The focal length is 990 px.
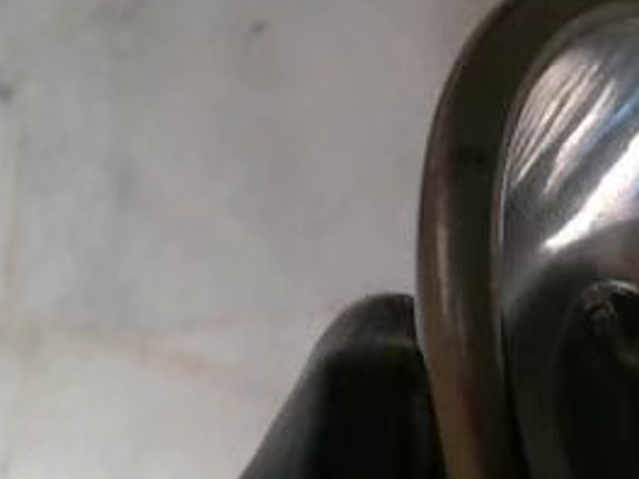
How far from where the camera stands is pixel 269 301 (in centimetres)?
68.4

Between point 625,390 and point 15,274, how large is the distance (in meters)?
0.66

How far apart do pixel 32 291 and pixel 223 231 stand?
0.13 m

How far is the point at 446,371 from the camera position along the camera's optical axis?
3.25 inches

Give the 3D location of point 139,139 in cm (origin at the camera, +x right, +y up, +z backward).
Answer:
(-12.2, 6.9, -69.9)

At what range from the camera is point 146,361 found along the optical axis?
2.233 feet

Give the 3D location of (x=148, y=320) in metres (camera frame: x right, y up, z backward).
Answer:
(-0.114, -0.056, -0.684)

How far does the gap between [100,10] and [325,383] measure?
674 mm

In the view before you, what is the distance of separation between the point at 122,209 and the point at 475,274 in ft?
2.04

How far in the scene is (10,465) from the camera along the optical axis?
2.213ft

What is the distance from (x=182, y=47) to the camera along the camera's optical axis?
0.71 meters

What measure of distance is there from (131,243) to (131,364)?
82 mm

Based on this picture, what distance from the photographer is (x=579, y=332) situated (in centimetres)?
8.8

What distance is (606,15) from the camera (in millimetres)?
132

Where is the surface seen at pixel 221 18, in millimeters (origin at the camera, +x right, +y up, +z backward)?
(-67, 156, -710)

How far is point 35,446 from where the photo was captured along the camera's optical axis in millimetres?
676

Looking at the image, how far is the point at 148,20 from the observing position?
0.71 m
